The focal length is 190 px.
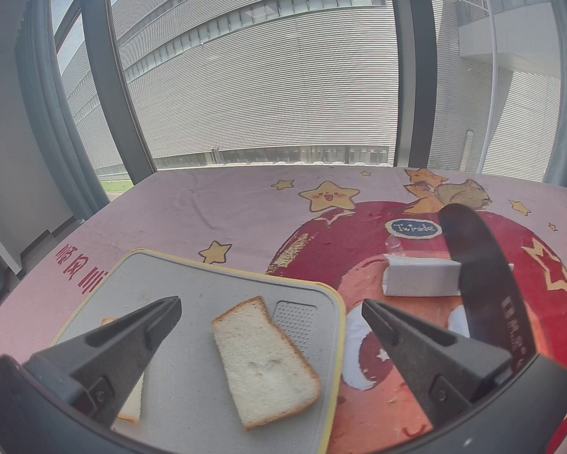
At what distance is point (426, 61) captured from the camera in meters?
0.332

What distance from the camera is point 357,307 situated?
5.49 inches

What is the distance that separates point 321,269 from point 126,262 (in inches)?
8.99

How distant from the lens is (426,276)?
12.9cm

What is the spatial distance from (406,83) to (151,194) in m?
0.787

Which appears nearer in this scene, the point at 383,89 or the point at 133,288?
the point at 133,288

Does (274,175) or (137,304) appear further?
(274,175)

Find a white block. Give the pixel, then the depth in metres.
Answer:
(418,275), 0.131 metres

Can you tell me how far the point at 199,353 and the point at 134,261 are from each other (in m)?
0.153

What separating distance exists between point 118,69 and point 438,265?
1568 mm

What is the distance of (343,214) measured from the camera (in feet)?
0.751

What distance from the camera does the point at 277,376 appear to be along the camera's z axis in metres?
0.097

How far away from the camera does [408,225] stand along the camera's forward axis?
0.198m

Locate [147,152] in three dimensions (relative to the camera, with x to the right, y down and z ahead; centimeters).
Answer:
(-90.9, -48.3, 105.6)

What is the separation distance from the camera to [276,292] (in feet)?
0.507

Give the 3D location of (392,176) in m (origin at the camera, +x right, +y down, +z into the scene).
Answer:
(0.181, -0.080, 0.289)

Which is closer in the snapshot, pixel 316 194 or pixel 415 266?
pixel 415 266

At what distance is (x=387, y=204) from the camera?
233 mm
